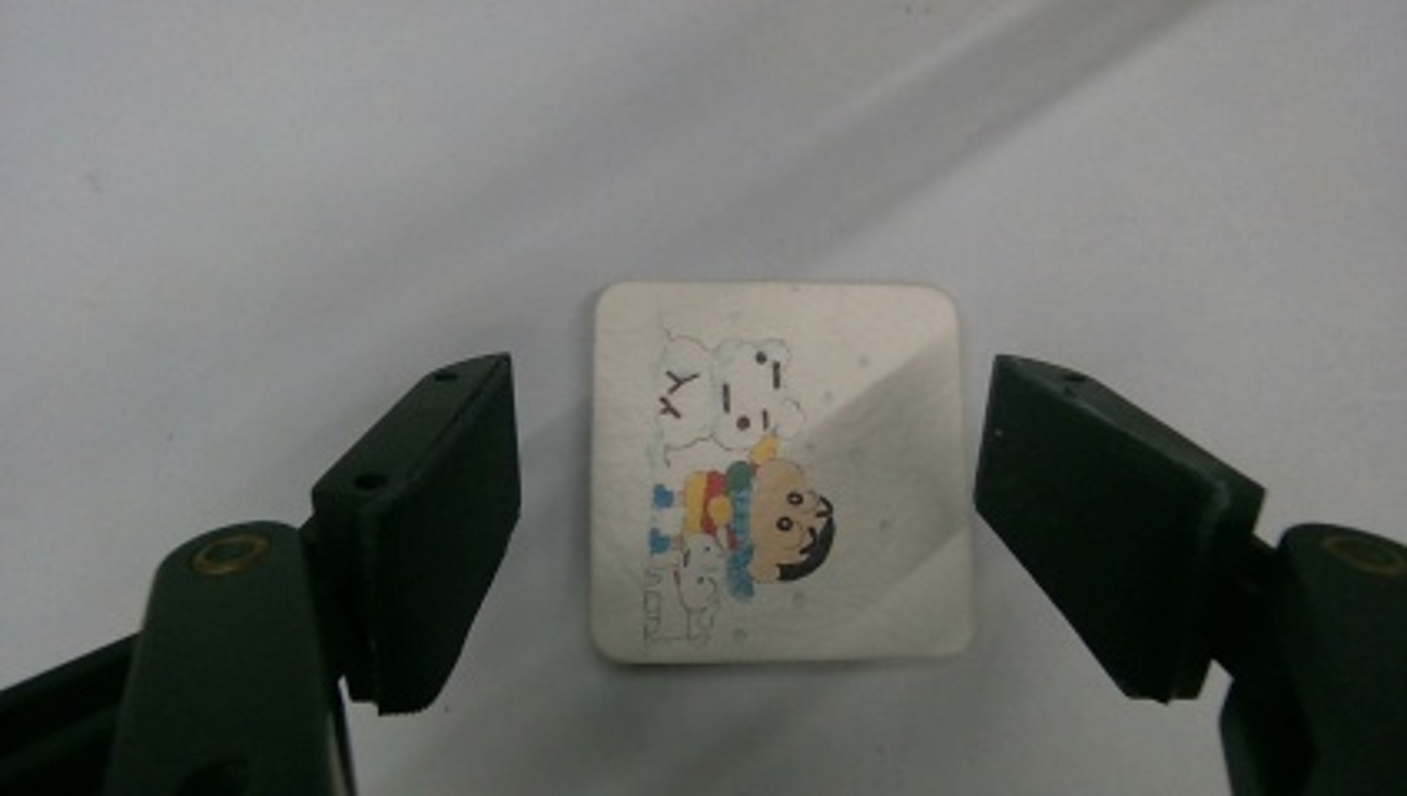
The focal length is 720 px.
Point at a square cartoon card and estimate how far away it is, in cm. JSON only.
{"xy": [784, 535], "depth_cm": 11.0}
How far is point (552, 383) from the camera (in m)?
0.12
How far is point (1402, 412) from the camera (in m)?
0.12
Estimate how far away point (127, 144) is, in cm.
11.7
